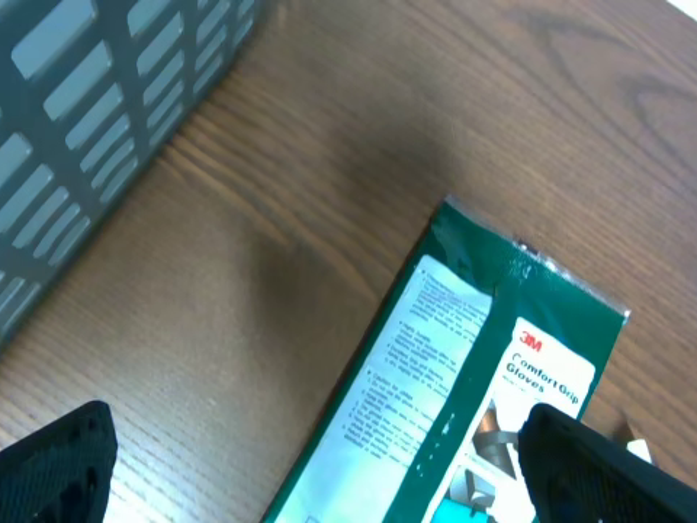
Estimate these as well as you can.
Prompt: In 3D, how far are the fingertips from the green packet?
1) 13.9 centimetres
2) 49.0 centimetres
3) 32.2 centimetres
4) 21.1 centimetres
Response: 4

